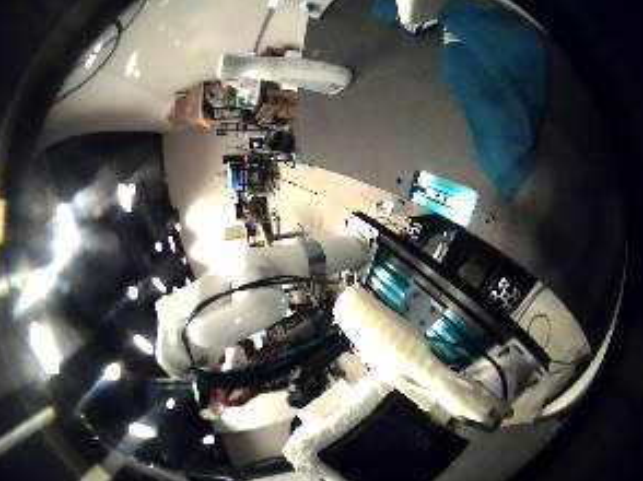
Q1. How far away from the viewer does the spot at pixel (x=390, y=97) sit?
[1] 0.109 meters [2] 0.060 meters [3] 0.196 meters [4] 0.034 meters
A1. [3]

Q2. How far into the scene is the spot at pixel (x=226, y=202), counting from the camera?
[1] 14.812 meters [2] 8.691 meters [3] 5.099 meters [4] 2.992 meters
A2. [3]

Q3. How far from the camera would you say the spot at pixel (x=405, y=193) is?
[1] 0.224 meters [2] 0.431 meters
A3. [1]

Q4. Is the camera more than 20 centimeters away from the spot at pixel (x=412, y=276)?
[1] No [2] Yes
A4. [2]

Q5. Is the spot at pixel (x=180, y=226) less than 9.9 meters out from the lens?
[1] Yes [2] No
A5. [1]

